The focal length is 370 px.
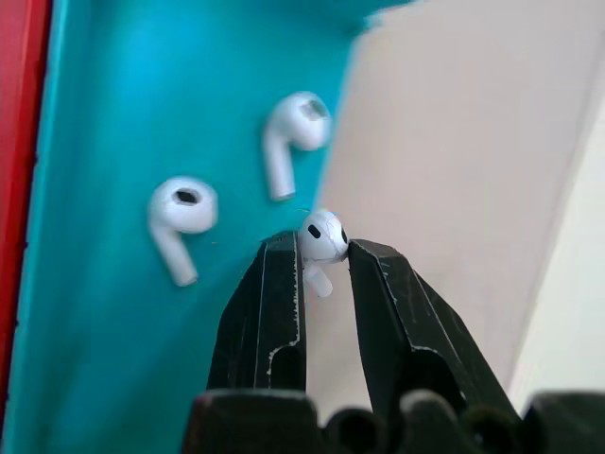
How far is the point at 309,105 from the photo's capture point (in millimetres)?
99

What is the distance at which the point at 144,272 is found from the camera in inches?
3.76

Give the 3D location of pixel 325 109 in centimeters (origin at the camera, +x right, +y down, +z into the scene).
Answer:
(0.8, -3.3, 10.5)

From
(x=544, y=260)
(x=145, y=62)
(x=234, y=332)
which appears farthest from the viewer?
(x=544, y=260)

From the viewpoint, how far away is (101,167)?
0.281ft

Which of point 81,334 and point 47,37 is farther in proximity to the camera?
point 81,334

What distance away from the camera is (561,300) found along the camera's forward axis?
187 millimetres

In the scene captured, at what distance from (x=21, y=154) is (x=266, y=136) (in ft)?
0.186

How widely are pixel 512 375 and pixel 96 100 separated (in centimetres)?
20.7

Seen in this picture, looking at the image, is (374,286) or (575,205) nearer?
(374,286)

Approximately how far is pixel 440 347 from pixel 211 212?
0.062m

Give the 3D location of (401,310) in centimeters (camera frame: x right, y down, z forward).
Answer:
(1.9, 1.5, 6.8)

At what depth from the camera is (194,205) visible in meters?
0.093

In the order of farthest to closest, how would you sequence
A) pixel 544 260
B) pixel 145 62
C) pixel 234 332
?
pixel 544 260, pixel 145 62, pixel 234 332

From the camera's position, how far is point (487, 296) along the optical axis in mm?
162

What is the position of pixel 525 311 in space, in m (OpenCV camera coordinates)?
(0.108, 0.040, 0.176)

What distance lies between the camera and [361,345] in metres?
0.084

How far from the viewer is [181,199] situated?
94mm

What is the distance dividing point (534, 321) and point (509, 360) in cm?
2.3

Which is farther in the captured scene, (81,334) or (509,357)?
(509,357)

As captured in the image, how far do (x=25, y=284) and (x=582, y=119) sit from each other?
0.699ft

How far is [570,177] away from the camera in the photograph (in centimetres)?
17.1

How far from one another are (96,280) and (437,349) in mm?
77
